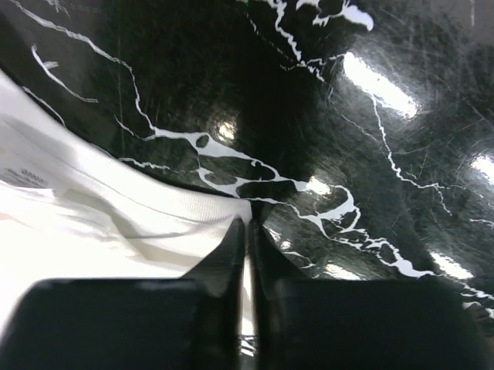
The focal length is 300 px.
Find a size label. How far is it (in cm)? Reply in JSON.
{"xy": [19, 173], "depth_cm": 14.1}
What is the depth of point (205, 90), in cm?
11.4
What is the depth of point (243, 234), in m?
0.13
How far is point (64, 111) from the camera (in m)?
0.13
